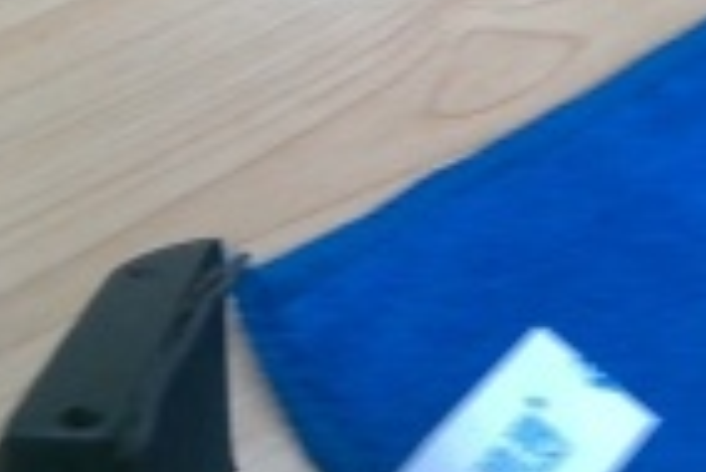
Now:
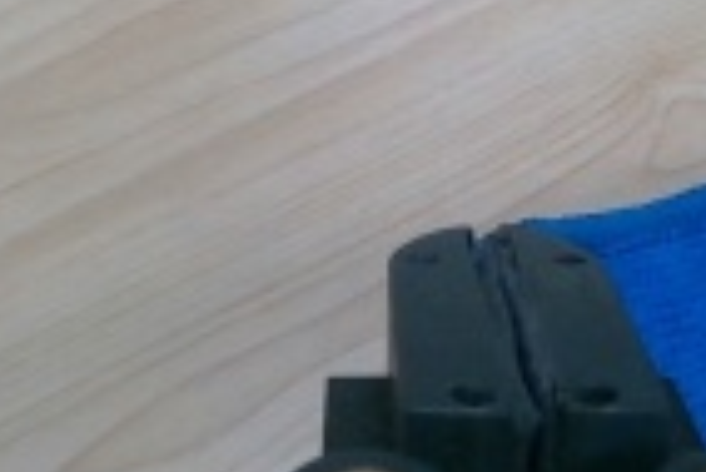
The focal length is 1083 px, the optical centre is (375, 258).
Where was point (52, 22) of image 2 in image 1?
out of view
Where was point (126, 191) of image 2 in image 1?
out of view
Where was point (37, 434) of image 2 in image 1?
out of view
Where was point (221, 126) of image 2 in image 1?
out of view
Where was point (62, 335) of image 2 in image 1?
out of view
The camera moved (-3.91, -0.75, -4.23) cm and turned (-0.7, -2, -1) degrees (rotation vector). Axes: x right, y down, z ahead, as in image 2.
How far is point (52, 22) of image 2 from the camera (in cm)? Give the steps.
In image 1: out of view, so can't triangulate
Depth: about 22.9 cm
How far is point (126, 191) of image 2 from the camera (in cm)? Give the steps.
In image 1: out of view, so can't triangulate
Depth: about 20.9 cm
